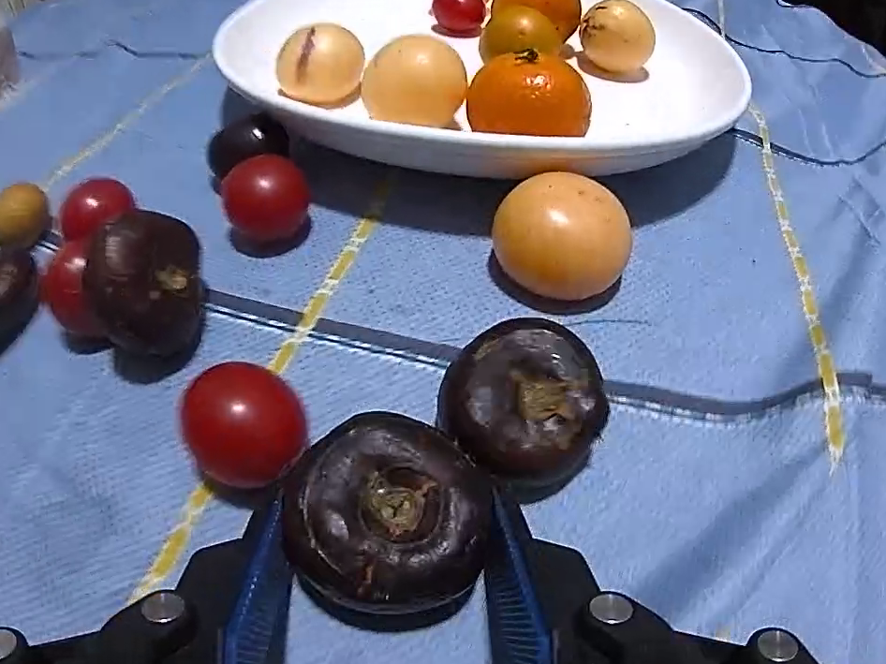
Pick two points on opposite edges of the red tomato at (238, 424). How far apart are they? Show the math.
Real size ~ 2.9 cm
Opposite edges: (197, 469), (281, 379)
Size in the image = sqrt((281 - 197)**2 + (469 - 379)**2) = 123 px
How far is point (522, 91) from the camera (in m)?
0.17
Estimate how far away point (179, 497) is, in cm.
13.7
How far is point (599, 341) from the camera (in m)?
0.16
